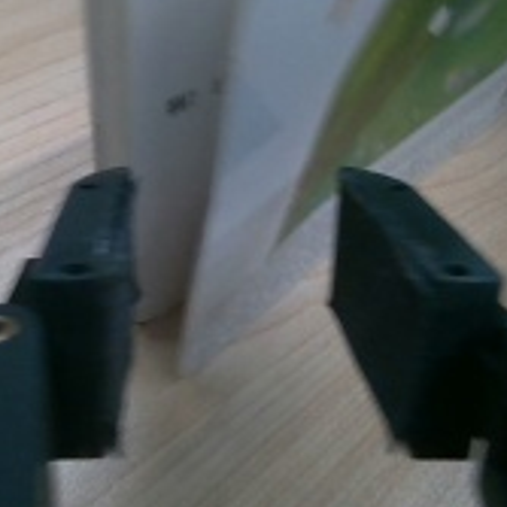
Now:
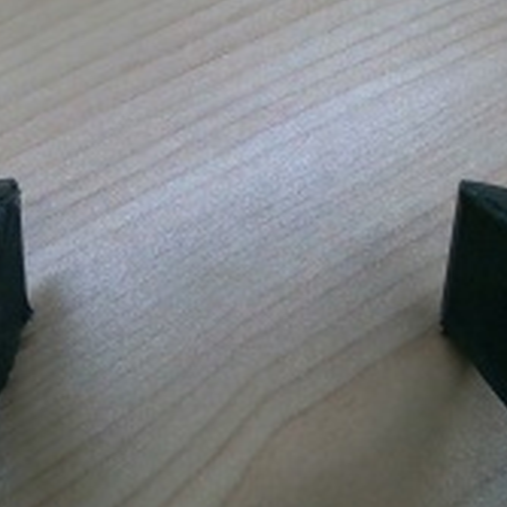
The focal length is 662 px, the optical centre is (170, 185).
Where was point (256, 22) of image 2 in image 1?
out of view
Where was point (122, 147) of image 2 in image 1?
out of view
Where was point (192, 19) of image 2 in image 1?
out of view
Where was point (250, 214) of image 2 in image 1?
out of view
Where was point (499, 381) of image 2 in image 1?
on the gripper
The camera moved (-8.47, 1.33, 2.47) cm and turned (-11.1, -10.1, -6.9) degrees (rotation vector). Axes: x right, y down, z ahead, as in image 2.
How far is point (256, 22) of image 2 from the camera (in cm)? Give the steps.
In image 1: out of view, so can't triangulate
Depth ~ 13.9 cm
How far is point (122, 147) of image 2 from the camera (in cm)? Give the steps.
In image 1: out of view, so can't triangulate
Depth ~ 12.4 cm
